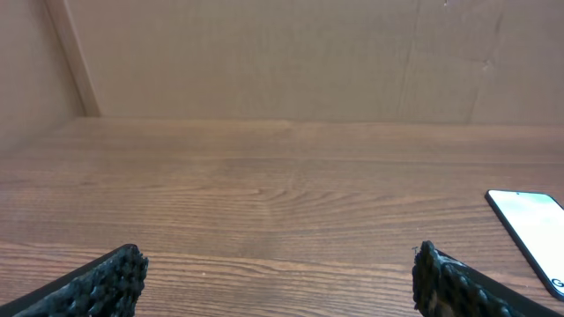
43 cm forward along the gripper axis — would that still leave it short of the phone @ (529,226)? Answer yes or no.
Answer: no
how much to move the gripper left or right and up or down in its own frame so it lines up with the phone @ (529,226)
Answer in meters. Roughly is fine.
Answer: Aligning the claw with the phone @ (529,226) in the end effector's frame takes 0.28 m right and 0.14 m down.
